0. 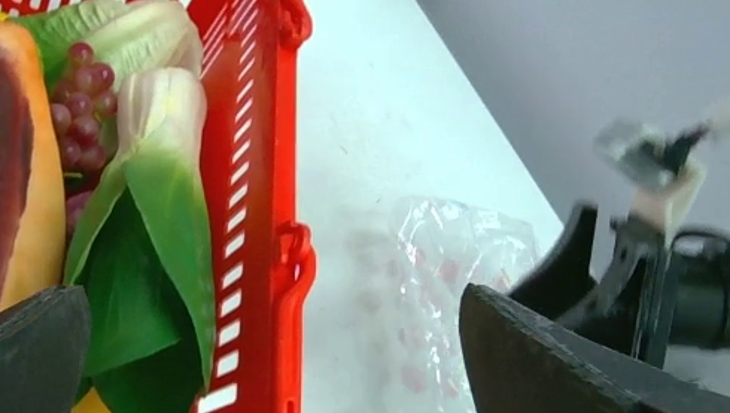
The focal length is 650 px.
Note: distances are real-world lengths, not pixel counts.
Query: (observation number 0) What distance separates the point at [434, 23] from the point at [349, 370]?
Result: 60.8 centimetres.
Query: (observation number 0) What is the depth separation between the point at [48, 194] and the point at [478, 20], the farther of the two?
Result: 61.8 centimetres.
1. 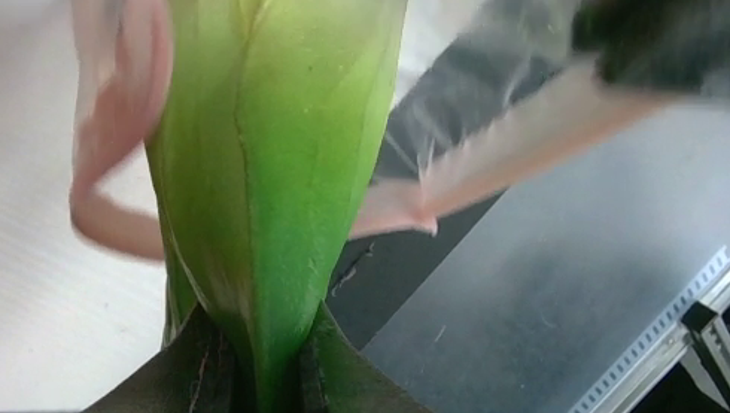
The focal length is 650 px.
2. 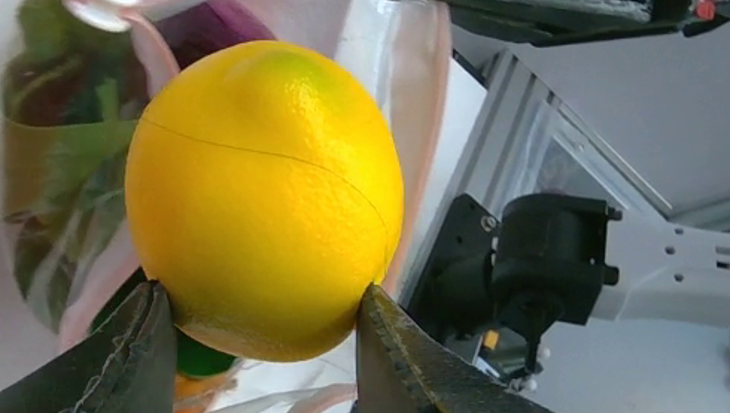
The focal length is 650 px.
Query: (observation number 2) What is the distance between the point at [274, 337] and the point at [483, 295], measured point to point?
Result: 38.3 centimetres.
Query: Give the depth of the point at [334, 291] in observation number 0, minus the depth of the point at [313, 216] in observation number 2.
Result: 49.3 centimetres.
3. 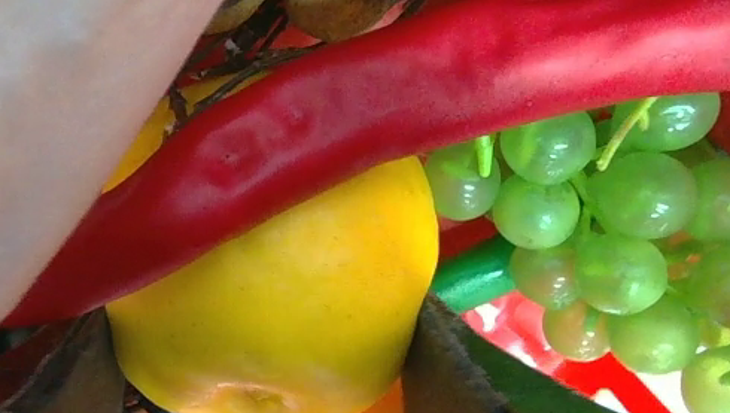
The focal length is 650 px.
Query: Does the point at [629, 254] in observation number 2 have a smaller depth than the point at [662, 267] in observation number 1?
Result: Yep.
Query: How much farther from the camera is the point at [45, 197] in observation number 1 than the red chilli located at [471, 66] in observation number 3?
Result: 19.9 centimetres.
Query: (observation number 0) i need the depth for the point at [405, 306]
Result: 65.6 centimetres.
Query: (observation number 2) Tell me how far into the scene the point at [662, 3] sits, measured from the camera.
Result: 17.3 centimetres.
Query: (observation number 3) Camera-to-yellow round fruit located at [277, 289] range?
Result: 10.4 centimetres.
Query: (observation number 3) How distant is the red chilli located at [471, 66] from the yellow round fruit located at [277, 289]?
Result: 4.5 centimetres.
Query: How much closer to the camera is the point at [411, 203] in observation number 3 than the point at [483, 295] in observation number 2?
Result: 37.9 centimetres.
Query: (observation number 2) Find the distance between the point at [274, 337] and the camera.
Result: 13.0 centimetres.
